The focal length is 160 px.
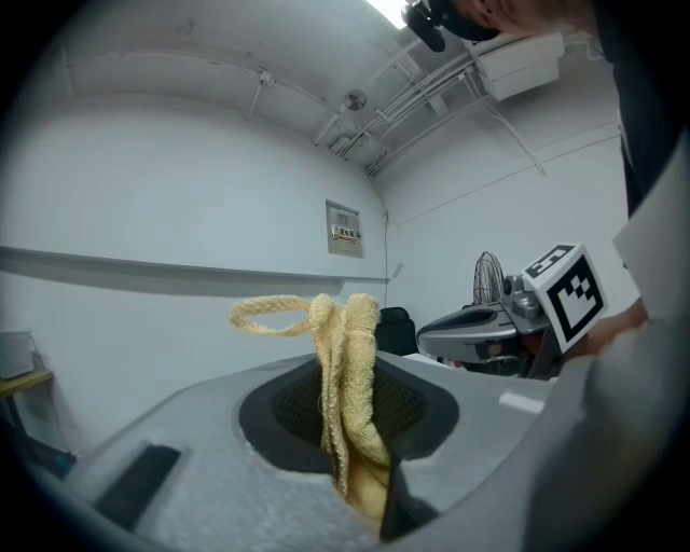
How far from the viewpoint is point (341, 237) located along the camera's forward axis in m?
1.540

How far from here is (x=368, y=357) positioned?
3.02 inches

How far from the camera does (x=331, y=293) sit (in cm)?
147.6

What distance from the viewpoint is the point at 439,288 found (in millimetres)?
1490

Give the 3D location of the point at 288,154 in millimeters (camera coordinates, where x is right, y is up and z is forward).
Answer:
(-535, 1127, 1297)

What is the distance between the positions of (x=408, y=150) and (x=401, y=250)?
137.8cm

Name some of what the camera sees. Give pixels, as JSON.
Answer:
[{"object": "cloth", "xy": [347, 345]}]

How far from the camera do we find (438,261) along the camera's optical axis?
151.9 centimetres

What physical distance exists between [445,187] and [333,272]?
4.877ft

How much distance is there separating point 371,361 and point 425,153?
2.349m

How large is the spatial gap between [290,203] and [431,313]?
1.678 meters

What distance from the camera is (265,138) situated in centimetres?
115.5

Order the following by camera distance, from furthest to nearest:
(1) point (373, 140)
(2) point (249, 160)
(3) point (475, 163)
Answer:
(1) point (373, 140) → (3) point (475, 163) → (2) point (249, 160)

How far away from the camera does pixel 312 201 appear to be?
1377 millimetres

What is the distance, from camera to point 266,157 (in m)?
1.143

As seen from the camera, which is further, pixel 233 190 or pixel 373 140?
pixel 373 140

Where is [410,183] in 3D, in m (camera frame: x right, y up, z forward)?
(0.806, 1.106, 1.781)
